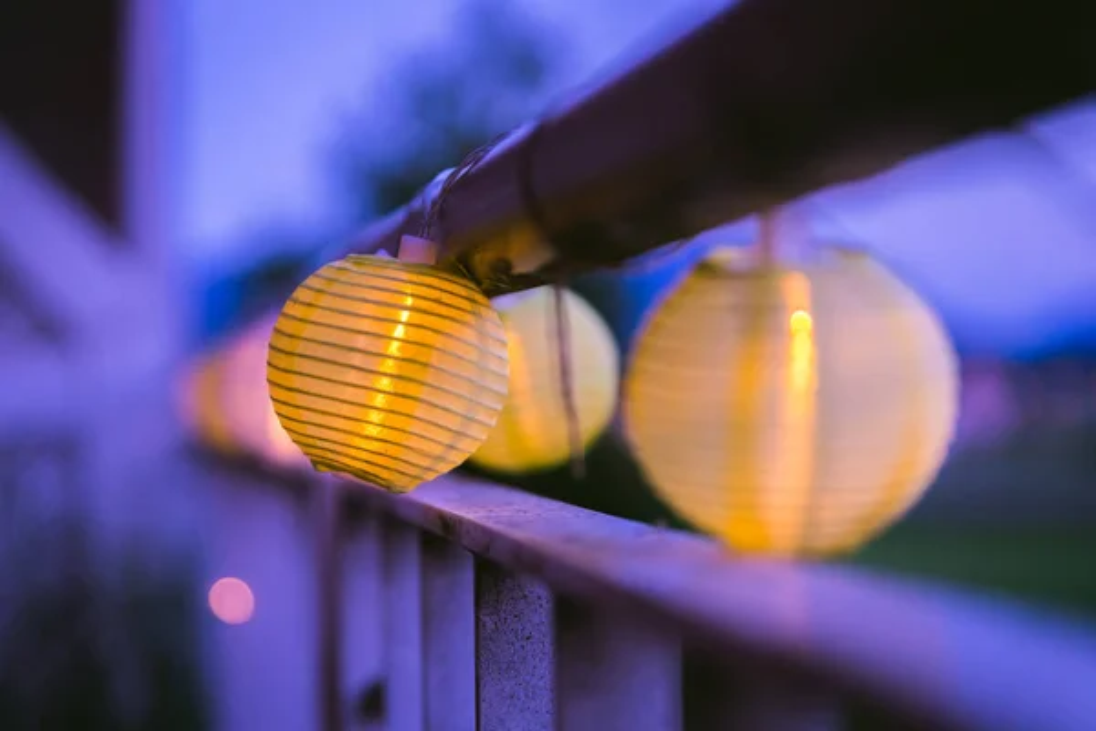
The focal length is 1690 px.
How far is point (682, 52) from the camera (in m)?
0.365
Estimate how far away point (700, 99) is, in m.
0.358
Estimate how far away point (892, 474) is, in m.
0.395
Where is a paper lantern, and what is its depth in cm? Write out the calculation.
Location: (791, 401)
Edges: (623, 408), (956, 393)
Span in the image = sqrt((956 - 623)**2 + (408 - 393)**2) = 333 px
True span ~ 7.6 cm
Distance = focal length * true span / span in the image = 1690 * 7.6 / 333 = 38.6 cm
